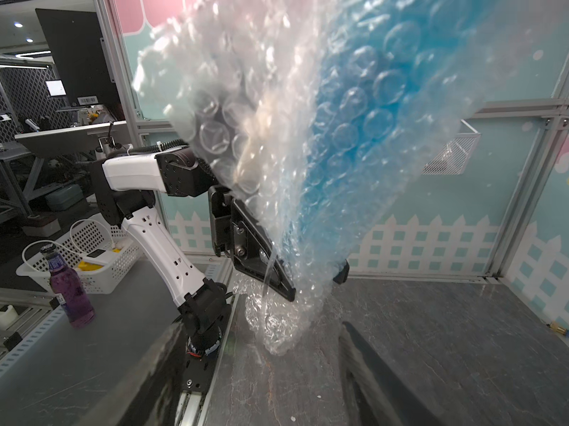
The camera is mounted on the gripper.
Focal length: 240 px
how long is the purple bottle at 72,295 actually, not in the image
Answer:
211 mm.
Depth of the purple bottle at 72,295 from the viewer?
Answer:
580 mm.
